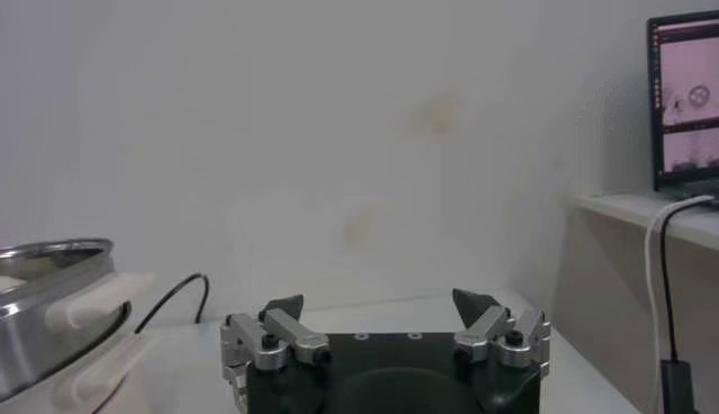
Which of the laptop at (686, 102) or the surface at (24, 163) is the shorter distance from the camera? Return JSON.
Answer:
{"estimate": "laptop at (686, 102)"}
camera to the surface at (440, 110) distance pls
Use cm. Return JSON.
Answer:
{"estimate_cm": 61.7}
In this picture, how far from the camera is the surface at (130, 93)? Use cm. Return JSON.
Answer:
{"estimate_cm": 60.9}
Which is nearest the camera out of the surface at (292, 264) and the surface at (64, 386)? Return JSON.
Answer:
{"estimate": "surface at (64, 386)"}
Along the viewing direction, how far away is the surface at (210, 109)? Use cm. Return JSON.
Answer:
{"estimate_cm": 61.4}
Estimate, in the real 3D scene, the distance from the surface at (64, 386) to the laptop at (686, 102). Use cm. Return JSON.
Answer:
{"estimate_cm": 81.5}
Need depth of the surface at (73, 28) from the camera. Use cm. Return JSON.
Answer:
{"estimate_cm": 59.0}
